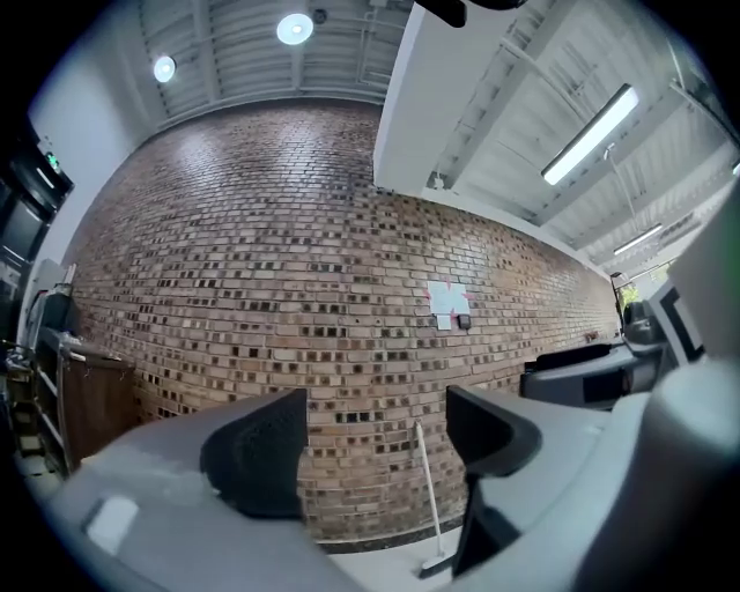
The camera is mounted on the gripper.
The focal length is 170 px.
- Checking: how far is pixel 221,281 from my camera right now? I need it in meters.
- The camera is 0.820 m from pixel 221,281.
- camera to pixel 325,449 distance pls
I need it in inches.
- 26.6 in, roughly.
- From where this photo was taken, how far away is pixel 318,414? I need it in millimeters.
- The camera is 728 mm from pixel 318,414.
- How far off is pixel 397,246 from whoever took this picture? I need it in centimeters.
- It's roughly 111.6 cm from the lens.
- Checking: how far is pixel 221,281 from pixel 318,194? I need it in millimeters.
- The distance is about 886 mm.
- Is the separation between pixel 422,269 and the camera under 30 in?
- no
